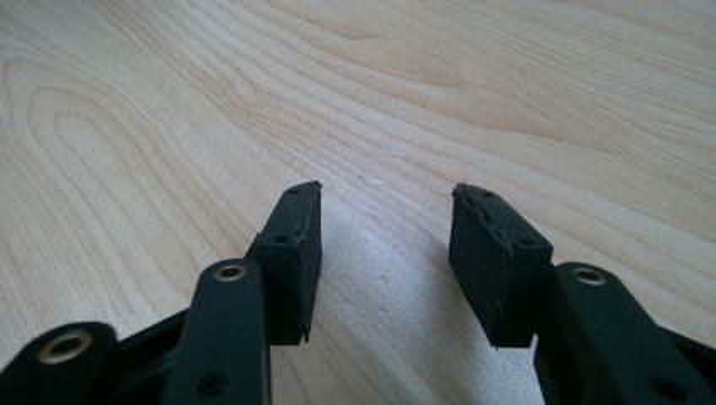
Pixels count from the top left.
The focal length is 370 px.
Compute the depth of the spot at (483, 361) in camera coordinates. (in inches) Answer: 3.6in
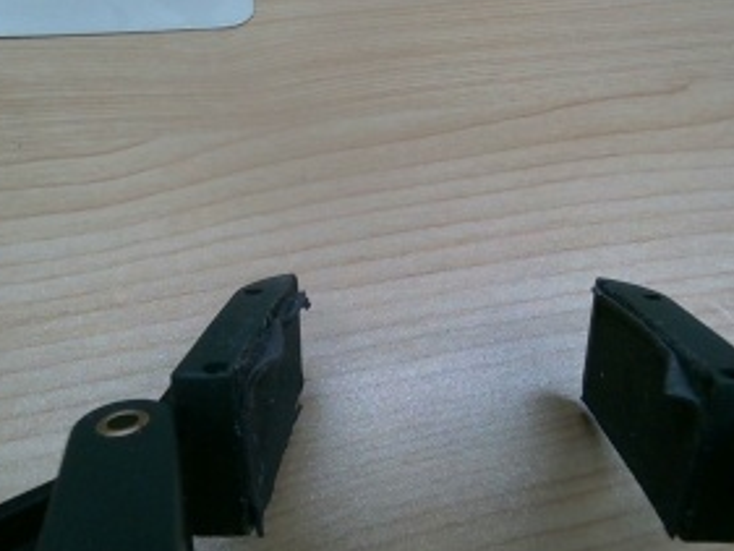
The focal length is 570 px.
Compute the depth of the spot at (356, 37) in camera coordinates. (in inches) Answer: 7.1in
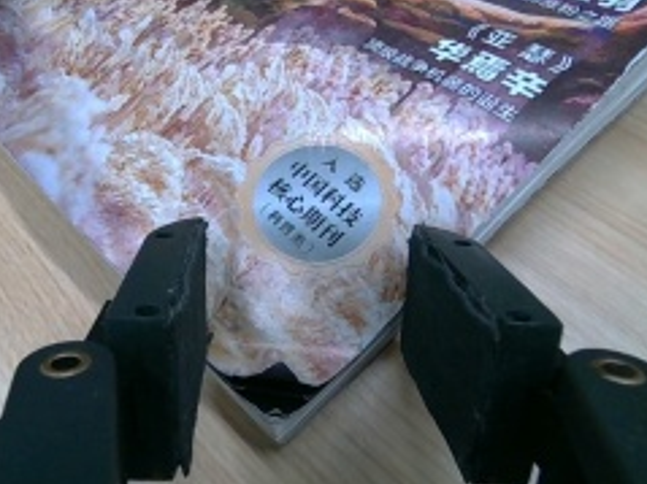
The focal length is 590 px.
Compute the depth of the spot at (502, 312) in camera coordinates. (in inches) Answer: 2.7in
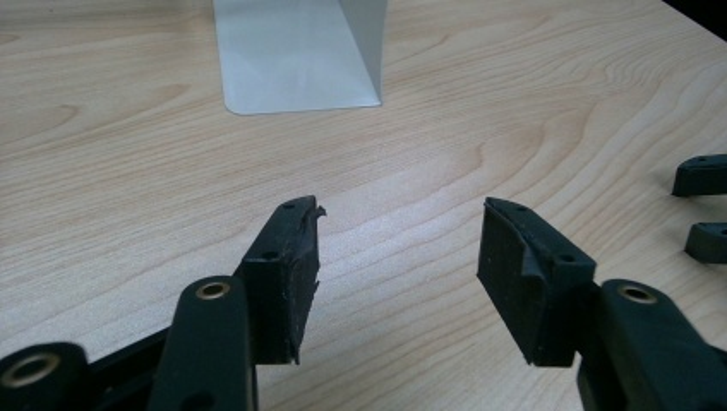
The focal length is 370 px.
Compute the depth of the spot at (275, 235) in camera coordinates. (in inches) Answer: 3.1in
